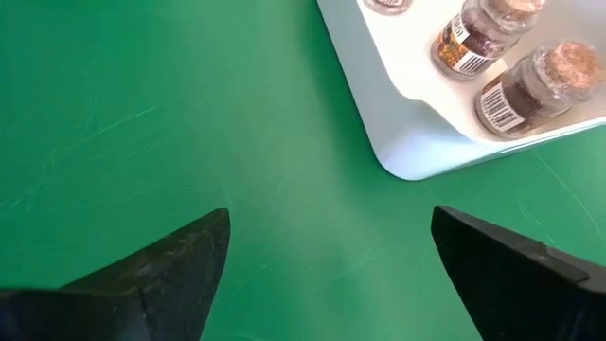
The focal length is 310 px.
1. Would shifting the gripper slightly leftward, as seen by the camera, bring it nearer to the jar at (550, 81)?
No.
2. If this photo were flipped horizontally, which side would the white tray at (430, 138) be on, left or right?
Left.
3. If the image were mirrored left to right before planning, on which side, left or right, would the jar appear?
Left.
